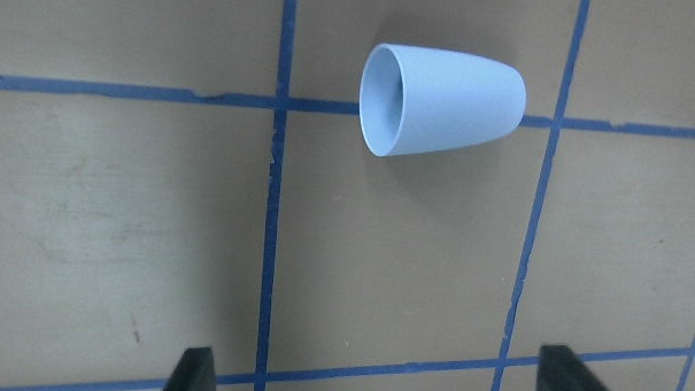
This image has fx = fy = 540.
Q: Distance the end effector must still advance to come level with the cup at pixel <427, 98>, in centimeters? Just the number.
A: 21.5
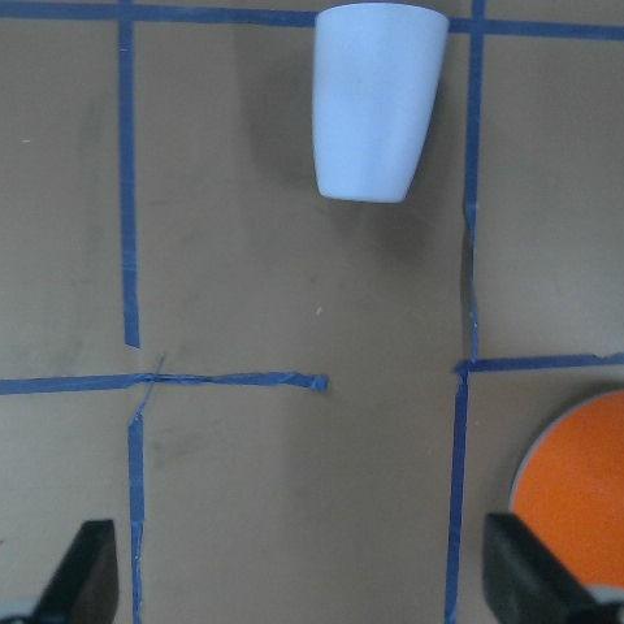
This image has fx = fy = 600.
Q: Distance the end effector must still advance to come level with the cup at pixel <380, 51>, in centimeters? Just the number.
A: 19.5
